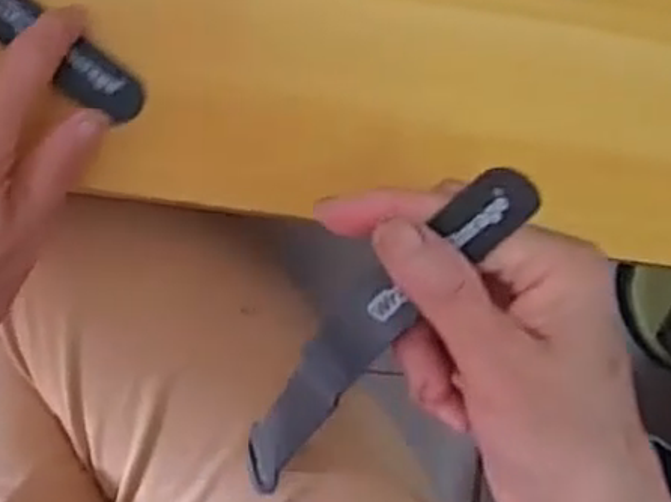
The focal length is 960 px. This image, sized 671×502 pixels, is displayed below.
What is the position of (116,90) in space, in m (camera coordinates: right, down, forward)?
(-0.083, -0.061, 0.357)

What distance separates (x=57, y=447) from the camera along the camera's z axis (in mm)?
436

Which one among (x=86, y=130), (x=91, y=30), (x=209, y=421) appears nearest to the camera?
(x=86, y=130)

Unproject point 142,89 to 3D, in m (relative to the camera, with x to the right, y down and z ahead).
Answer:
(-0.074, -0.062, 0.362)

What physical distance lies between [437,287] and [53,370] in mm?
196

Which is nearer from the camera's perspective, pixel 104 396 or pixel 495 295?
pixel 495 295

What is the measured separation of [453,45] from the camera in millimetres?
401

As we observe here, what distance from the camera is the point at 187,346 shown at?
15.67 inches

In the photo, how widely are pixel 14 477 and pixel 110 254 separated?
0.120 m

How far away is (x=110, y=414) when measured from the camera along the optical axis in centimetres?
41.2

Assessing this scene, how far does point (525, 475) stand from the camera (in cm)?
29.4

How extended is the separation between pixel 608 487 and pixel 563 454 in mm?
15

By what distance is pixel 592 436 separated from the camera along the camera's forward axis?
283mm

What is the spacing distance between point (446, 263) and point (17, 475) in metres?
0.241

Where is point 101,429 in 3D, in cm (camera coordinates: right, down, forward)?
(-10.2, 7.8, 41.6)

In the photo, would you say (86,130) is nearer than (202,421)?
Yes

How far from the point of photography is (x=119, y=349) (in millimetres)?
397

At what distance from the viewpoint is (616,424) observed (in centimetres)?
28.5

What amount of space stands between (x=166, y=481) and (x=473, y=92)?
0.214 m

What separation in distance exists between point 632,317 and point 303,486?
1.918 feet

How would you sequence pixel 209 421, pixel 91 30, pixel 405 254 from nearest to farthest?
pixel 405 254 → pixel 91 30 → pixel 209 421

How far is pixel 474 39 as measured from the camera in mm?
405

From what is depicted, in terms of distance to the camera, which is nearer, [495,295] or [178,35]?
[495,295]
